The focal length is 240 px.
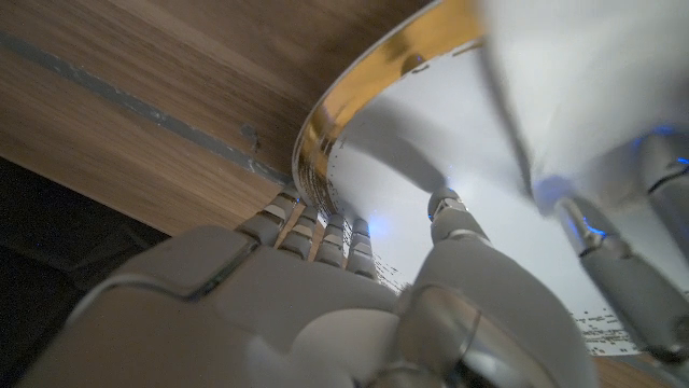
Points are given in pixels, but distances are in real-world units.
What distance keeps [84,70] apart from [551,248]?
276mm

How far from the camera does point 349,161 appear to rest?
121 millimetres

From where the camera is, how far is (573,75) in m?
0.077

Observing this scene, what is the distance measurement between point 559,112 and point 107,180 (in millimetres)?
317

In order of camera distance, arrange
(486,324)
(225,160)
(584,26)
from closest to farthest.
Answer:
(486,324) < (584,26) < (225,160)

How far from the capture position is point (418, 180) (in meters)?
0.121

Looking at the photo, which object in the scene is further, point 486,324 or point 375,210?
point 375,210

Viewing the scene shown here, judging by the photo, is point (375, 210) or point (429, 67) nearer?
point (429, 67)

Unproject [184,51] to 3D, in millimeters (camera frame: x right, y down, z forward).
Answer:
(-78, -66, 114)

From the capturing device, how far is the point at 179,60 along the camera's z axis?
0.386 ft

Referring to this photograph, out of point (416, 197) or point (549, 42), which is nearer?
point (549, 42)

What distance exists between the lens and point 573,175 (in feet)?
0.323

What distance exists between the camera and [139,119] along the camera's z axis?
5.95 inches

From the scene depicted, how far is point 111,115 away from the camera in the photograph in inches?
6.15

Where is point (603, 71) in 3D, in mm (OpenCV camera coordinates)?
(80, -38, 75)

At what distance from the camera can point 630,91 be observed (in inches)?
3.03

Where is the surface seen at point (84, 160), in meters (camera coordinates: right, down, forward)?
(-0.220, -0.033, 0.199)

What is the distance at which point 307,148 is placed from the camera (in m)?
0.116

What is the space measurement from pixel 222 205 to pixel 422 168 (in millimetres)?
156

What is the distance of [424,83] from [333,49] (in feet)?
0.128

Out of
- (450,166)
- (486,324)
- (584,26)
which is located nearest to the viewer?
(486,324)

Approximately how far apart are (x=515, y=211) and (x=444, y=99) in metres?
0.067
